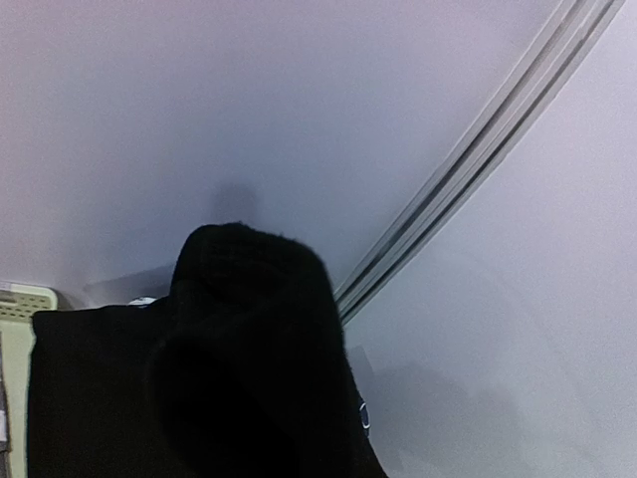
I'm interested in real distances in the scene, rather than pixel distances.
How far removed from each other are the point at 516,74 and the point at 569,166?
0.296ft

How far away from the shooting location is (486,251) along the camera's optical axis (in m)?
0.29

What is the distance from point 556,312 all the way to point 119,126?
1.146 ft

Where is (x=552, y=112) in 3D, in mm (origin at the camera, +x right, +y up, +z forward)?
(199, 107, 230)

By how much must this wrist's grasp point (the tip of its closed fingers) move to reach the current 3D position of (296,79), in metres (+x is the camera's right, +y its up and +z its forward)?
(-0.017, 0.157, 0.115)

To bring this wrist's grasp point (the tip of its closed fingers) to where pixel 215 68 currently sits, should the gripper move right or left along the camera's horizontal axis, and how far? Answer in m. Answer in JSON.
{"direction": "left", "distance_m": 0.066}

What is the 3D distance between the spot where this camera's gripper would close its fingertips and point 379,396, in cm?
34.7

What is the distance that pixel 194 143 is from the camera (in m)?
0.23

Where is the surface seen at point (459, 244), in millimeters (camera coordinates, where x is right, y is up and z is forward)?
(139, -7, 321)

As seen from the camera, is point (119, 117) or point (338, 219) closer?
point (119, 117)

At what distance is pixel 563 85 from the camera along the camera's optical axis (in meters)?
0.22

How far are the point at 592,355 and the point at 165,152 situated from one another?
0.35 meters

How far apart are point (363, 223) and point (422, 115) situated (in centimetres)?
13.3

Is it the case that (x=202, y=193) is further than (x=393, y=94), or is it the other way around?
(x=202, y=193)

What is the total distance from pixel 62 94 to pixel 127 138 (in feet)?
0.19

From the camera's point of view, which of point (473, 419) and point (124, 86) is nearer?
point (124, 86)

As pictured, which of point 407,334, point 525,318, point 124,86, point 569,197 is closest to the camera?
point 124,86

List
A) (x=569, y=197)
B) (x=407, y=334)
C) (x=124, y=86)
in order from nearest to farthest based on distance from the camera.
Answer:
(x=124, y=86)
(x=569, y=197)
(x=407, y=334)

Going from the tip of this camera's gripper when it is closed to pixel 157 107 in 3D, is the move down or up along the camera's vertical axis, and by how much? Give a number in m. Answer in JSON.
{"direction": "up", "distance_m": 0.138}

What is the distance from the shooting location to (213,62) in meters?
0.18

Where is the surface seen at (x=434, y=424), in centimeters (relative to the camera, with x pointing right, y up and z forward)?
(12.1, -19.7, 30.8)

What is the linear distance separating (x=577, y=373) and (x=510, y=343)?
0.07 m

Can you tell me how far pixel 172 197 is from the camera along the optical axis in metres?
0.26

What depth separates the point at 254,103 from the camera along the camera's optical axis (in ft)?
0.70

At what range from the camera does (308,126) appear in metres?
0.24

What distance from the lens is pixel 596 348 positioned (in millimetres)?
180

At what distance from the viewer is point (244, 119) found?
0.22 metres
